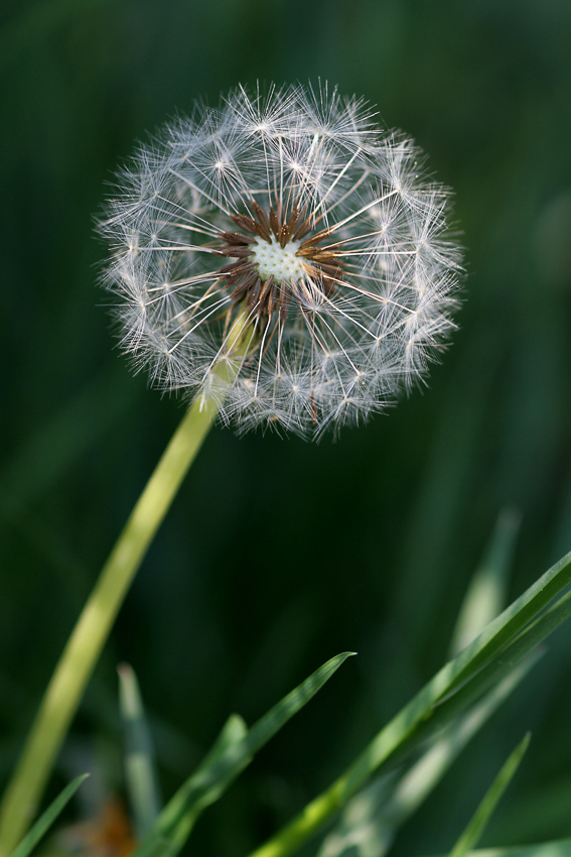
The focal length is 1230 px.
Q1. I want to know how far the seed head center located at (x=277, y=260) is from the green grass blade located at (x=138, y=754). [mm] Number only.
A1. 67

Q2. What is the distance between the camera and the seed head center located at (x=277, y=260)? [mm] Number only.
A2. 145

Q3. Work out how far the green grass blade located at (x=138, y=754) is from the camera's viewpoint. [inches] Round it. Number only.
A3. 6

